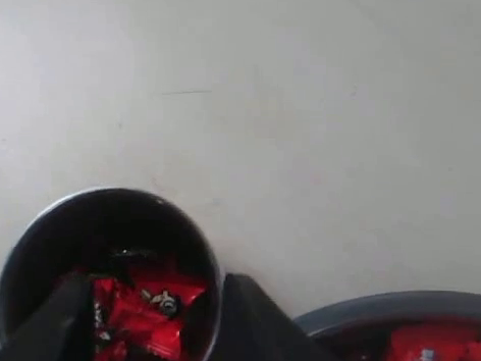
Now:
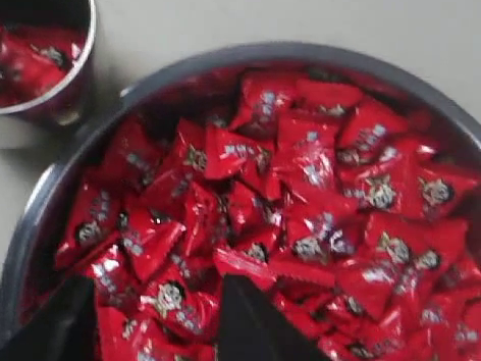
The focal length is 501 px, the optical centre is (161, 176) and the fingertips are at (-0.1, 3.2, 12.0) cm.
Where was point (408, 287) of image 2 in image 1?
out of view
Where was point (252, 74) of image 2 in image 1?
[405, 329]
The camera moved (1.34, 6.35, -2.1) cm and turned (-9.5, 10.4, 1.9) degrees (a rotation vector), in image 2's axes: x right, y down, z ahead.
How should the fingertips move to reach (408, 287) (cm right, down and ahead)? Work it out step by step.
Match in image 1: out of view, so can't triangulate
Estimated depth ≈ 21.8 cm
Right of the camera ≈ 10.6 cm
Down from the camera ≈ 4.8 cm
Offset = (right, down, depth) - fingertips = (10.6, 4.8, 21.8) - (-0.1, 3.2, 12.0) = (10.7, 1.6, 9.8) cm
Would closing now pinch that exact spot? no
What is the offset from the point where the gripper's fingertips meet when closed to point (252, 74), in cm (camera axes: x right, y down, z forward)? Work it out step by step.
Match in image 1: (405, 329)
Lens distortion: small
Corrected for the turn = (405, 329) rotated by (9.5, -10.4, -1.9) degrees = (298, 229)
Disparity in y = 229 - 74 = 155 px
Pixels from centre = 229 - 176 = 53 px
Depth = (focal length * move down - pixels from centre * move ahead) / disparity = (501 * 6.35 - 53 * (-2.1)) / 155 = (3181.35 - (-111.3)) / 155 = 3292.65 / 155 = 21.2 cm
Right of the camera = (x - centre x) * depth / focal length = (252 - 161) * 21.2 / 501 = 3.9 cm
Down from the camera = (y - centre y) * depth / focal length = (74 - 176) * 21.2 / 501 = -4.3 cm
Offset = (right, down, depth) - fingertips = (3.9, -4.3, 21.2) - (-0.1, 3.2, 12.0) = (4.0, -7.5, 9.2) cm
Would closing now pinch that exact spot? no
